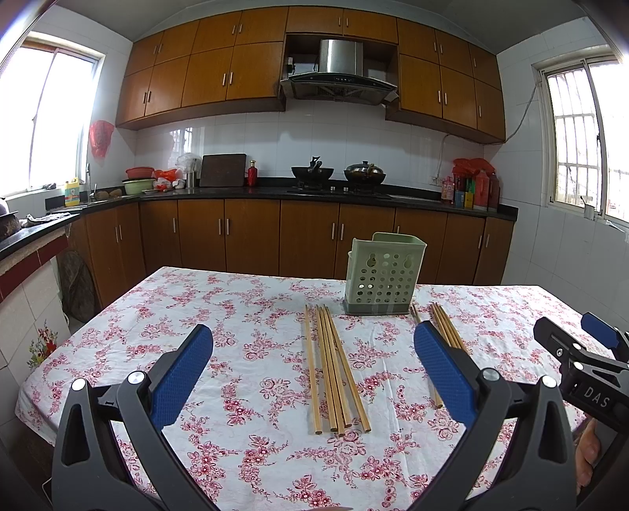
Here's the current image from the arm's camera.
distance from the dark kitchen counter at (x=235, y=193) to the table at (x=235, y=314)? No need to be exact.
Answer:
Straight line: 1.27 meters.
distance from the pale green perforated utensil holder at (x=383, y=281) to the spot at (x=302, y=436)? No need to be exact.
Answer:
Straight line: 0.29 meters.
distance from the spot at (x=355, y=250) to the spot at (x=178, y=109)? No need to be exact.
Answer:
Straight line: 1.96 meters.
